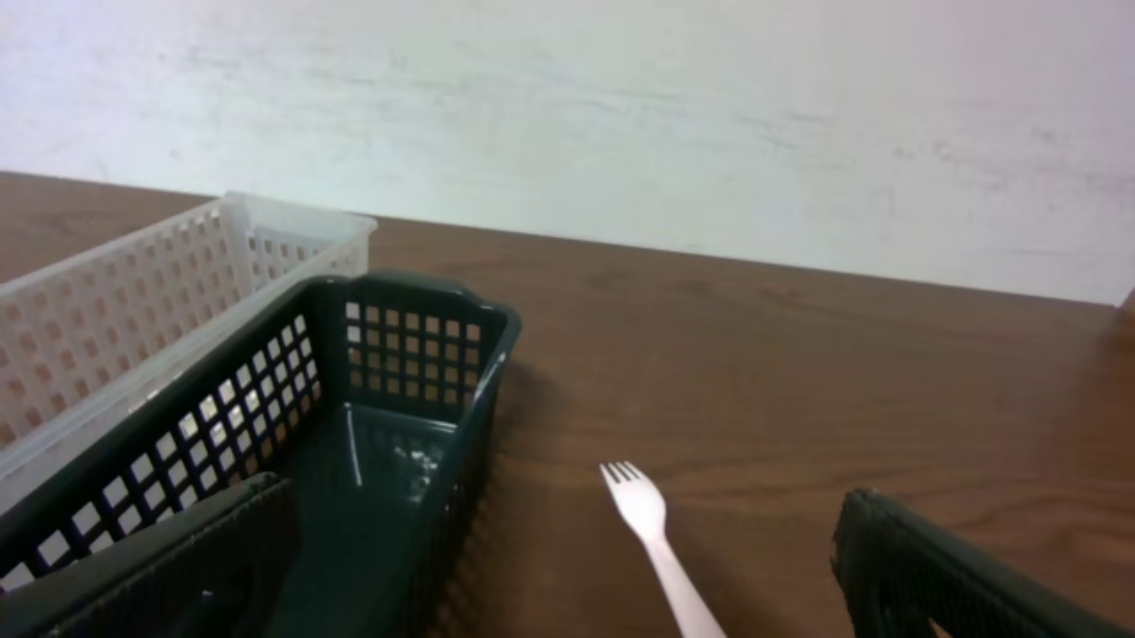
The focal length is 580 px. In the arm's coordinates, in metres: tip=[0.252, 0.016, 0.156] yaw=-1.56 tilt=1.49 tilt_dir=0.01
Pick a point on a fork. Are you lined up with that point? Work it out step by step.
Fork: at (641, 504)
Spot straight below the gripper: below the picture
Gap right in the picture: about 0.046 m
Gap up in the picture: about 0.154 m
Picture right, in the arm's axes = (cos(yaw), sin(yaw)) = (cos(-1.56), sin(-1.56)) = (0.011, -1.000)
Picture up, in the arm's axes = (-sin(yaw), cos(yaw)) = (1.000, 0.011)
Move = gap right * picture right + gap up * picture up = 0.046 * (0.011, -1.000) + 0.154 * (1.000, 0.011) = (0.155, -0.044) m
New position = tip + move = (0.252, 0.016) + (0.155, -0.044) = (0.407, -0.028) m
Distance to move = sqrt(0.155^2 + (-0.044)^2) = 0.161 m
Lined up (within 0.02 m)? 0.161 >= 0.02, so no
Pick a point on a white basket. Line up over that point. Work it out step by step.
White basket: at (116, 316)
Spot straight below the gripper: below the picture
Gap right in the picture: about -0.265 m
Gap up in the picture: about 0.227 m
Picture right, in the arm's axes = (cos(yaw), sin(yaw)) = (cos(-1.56), sin(-1.56)) = (0.011, -1.000)
Picture up, in the arm's axes = (-sin(yaw), cos(yaw)) = (1.000, 0.011)
Move = gap right * picture right + gap up * picture up = -0.265 * (0.011, -1.000) + 0.227 * (1.000, 0.011) = (0.224, 0.267) m
New position = tip + move = (0.252, 0.016) + (0.224, 0.267) = (0.476, 0.283) m
Distance to move = sqrt(0.224^2 + 0.267^2) = 0.349 m
Lined up before the move (within 0.02 m)? 0.349 >= 0.02, so no
